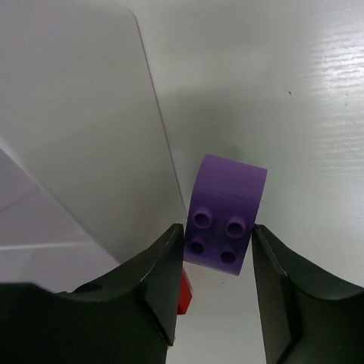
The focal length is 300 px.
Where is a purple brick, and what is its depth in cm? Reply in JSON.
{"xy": [225, 205], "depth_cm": 13.5}
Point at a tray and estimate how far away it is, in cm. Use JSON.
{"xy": [73, 129], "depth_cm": 10.9}
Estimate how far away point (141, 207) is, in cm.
15.1
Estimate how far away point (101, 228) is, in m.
0.118
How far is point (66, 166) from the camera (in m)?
0.103
